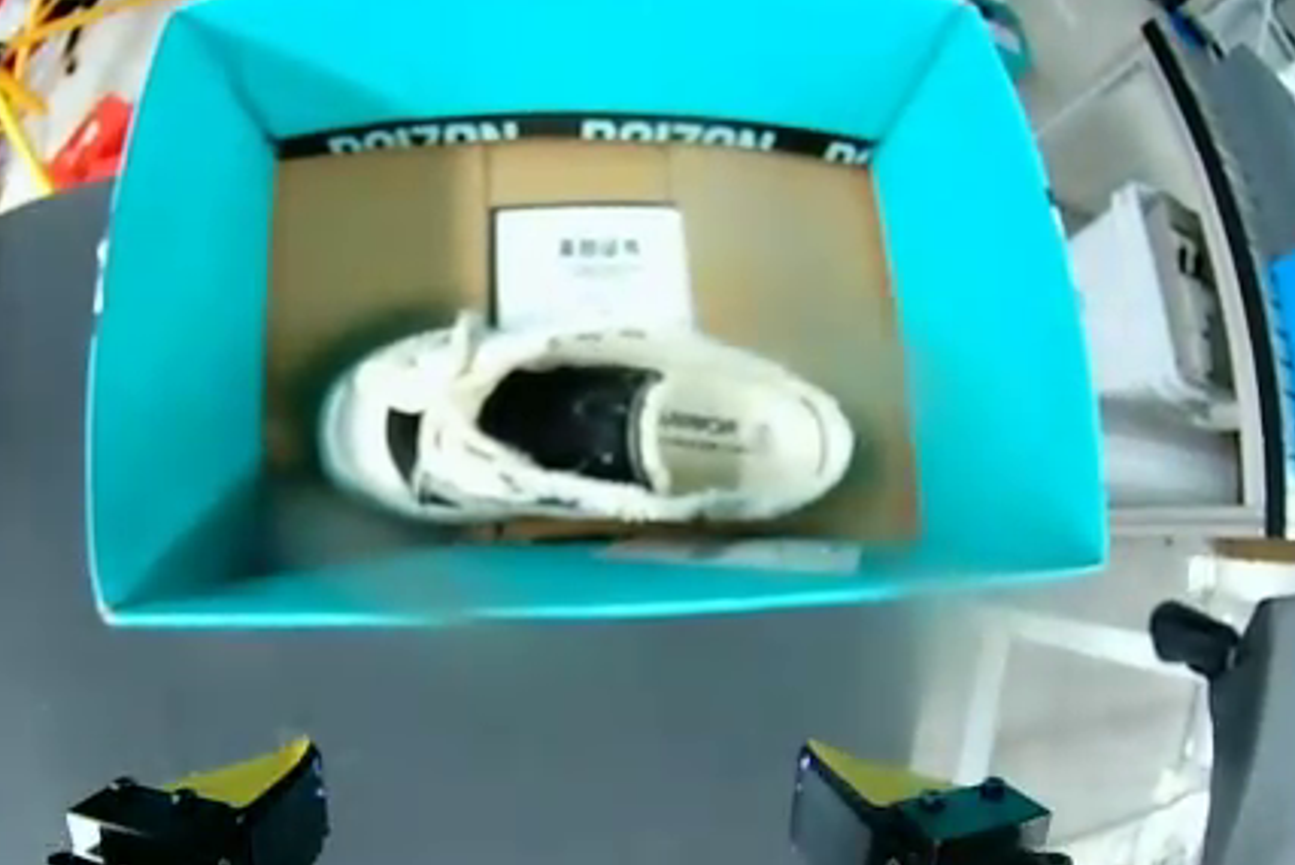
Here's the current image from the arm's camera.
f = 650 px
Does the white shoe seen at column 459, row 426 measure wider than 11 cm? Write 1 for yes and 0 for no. 0
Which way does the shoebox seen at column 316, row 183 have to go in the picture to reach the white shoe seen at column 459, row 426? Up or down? down
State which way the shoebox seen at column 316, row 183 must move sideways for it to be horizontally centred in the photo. right
